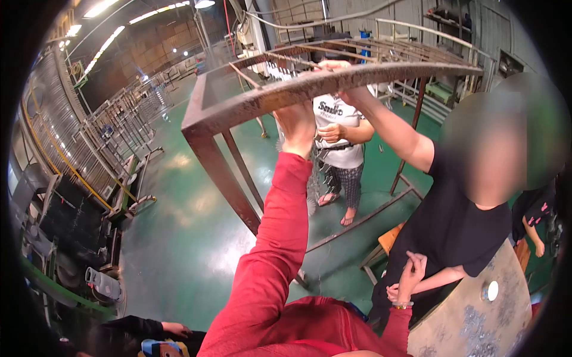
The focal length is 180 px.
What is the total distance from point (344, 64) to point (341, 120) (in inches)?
23.91

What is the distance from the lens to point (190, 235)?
1.716 meters

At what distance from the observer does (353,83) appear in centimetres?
23.4

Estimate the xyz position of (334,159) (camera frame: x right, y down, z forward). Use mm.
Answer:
(259, -129, 1034)

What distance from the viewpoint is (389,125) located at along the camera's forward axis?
0.350 m

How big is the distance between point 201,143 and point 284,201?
0.550 feet

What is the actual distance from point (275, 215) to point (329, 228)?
1.353m

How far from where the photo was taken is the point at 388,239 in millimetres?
832

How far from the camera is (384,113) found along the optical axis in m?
0.329

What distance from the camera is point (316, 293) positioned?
1.242 m

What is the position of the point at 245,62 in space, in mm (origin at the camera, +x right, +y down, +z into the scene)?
(-134, -363, 459)

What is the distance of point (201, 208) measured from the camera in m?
1.910

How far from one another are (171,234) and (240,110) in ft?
6.941

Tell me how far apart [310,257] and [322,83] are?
146.1cm

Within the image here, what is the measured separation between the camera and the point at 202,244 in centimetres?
165.5

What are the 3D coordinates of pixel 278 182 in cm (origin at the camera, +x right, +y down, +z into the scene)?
(-1.9, 0.0, 31.1)

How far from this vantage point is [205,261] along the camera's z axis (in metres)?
1.543

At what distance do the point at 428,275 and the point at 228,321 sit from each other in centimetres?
70.4
